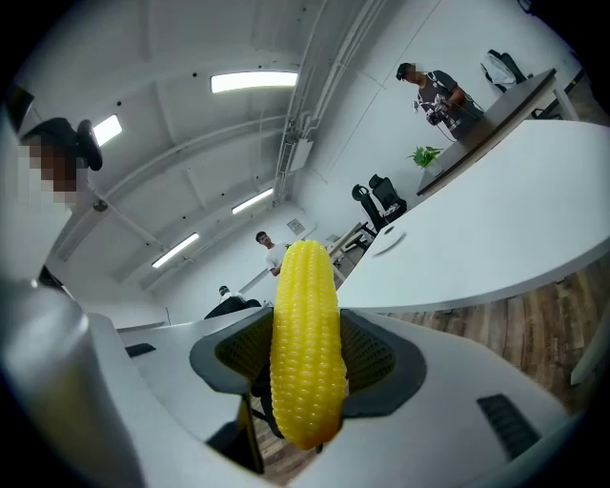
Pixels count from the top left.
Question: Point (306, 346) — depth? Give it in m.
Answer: 0.08 m

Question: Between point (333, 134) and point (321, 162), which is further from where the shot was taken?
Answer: Point (321, 162)

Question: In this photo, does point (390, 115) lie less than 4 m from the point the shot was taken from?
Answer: Yes

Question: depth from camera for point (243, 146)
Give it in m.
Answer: 2.64 m

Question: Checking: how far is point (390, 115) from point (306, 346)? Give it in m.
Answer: 3.17 m

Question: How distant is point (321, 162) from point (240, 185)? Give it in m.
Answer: 2.24 m

